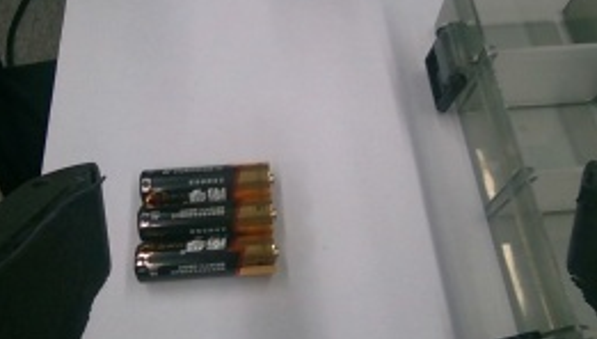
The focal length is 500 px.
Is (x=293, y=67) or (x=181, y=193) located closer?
(x=181, y=193)

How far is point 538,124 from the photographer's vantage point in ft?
0.70

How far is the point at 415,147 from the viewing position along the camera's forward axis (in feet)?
0.68

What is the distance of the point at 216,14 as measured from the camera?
0.24 meters

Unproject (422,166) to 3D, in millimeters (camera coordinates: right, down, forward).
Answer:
(51, -2, 205)

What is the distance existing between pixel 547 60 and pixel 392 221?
8.4cm

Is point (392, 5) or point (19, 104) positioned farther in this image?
point (19, 104)

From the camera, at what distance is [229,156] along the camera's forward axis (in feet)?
0.67

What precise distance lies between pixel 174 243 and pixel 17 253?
0.374 ft

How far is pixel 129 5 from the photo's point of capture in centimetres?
23.7

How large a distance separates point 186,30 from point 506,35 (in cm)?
15.1

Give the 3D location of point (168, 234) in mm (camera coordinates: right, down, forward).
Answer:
(-47, 23, 180)

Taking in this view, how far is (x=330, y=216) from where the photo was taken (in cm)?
19.5

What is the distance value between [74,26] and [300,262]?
0.15 metres

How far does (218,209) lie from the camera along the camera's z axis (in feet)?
0.59

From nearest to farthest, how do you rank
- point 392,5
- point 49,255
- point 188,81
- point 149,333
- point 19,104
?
point 49,255 < point 149,333 < point 188,81 < point 392,5 < point 19,104

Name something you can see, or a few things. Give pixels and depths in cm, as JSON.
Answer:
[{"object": "batteries", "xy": [204, 221], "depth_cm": 17.9}]

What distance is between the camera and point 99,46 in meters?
0.23
